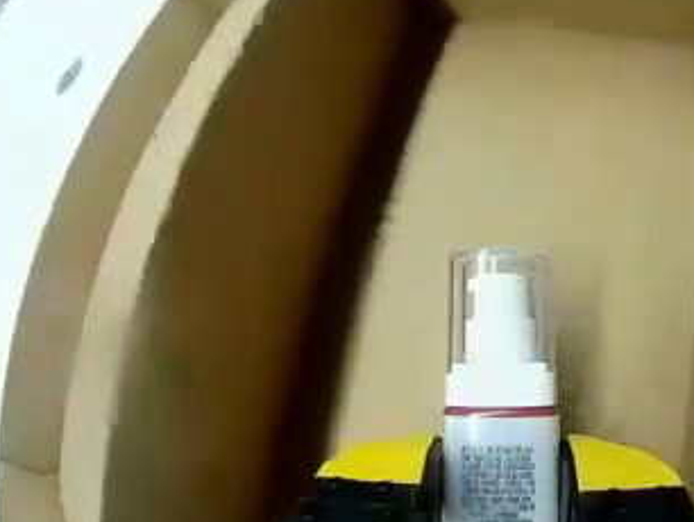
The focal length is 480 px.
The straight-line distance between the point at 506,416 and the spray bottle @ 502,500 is 0.8 inches.
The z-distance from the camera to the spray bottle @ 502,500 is 3.7 inches.
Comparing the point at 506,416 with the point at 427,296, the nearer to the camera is the point at 506,416.
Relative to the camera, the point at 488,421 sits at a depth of 4.0 inches.
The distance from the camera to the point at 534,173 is 6.9 inches.
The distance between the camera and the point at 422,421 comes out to 6.5 inches.
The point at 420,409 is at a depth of 6.6 inches.
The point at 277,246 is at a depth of 6.5 inches.
